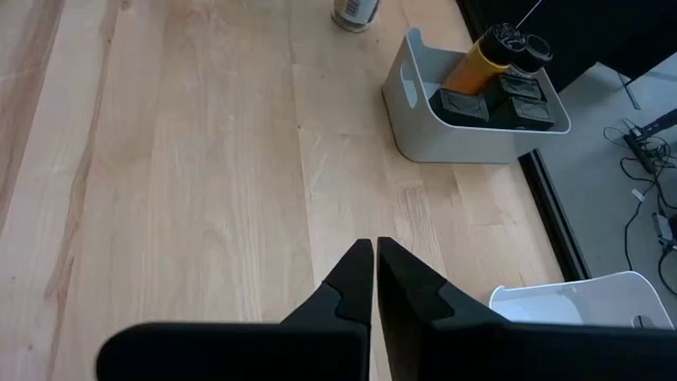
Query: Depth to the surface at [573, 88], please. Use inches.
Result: 88.0 inches, roughly.
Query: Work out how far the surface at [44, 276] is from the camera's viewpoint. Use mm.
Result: I'd estimate 251 millimeters.
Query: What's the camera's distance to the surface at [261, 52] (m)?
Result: 0.408 meters from the camera.
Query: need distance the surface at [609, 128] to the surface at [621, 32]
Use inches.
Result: 32.9 inches
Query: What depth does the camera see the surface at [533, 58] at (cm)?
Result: 38.3 centimeters, roughly.
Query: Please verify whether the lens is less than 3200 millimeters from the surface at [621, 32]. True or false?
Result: True
